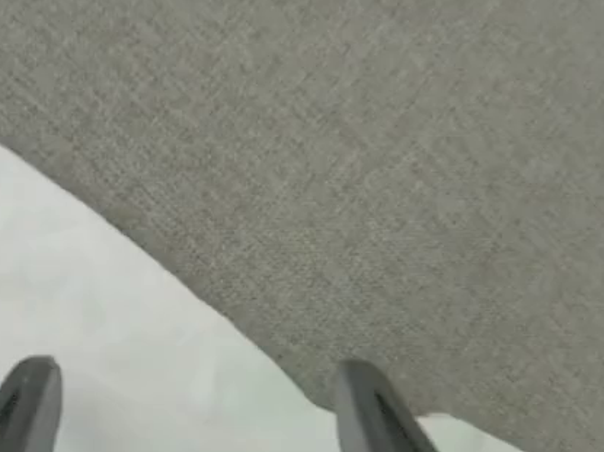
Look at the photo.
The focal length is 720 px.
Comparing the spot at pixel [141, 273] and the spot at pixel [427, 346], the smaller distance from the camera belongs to the spot at pixel [141, 273].
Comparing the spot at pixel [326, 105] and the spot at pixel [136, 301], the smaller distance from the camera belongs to the spot at pixel [136, 301].
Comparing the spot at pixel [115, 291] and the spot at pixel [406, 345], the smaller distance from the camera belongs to the spot at pixel [115, 291].
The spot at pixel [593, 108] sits 0.20 m from the camera.
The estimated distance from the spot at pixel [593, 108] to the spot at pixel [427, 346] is 0.08 m.
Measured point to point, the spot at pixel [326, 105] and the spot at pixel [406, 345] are 0.06 m apart.
